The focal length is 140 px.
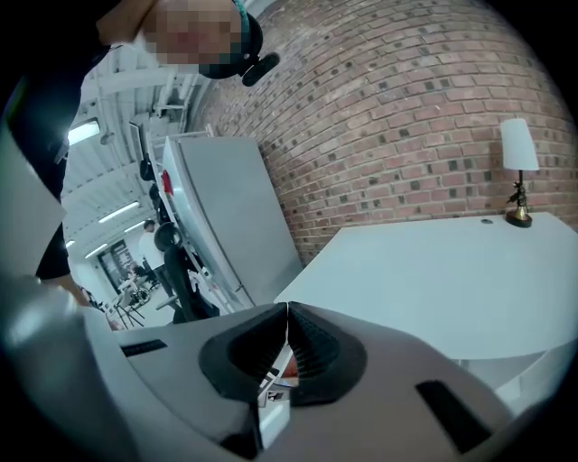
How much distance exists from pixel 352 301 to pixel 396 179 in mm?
564

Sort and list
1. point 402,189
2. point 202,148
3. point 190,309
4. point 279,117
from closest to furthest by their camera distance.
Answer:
point 402,189 < point 202,148 < point 190,309 < point 279,117

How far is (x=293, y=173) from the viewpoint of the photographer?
82.9 cm

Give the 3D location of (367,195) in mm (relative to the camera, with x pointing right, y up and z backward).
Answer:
(390, 176, -623)

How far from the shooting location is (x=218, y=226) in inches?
24.08

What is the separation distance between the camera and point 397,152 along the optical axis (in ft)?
1.484

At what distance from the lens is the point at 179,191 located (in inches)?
21.28

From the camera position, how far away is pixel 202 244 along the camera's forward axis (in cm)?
61.2

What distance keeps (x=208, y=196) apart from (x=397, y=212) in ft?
3.008

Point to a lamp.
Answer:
(520,167)

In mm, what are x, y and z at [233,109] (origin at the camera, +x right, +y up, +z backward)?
(-465, 998, -858)

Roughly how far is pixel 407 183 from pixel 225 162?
90.6cm

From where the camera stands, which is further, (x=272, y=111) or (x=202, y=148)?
(x=272, y=111)

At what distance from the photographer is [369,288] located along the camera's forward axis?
1.070ft

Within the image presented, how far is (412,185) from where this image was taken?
18.58 inches

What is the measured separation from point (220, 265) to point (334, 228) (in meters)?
0.672

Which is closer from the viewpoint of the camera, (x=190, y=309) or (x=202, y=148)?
(x=202, y=148)

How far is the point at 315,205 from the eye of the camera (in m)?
0.833
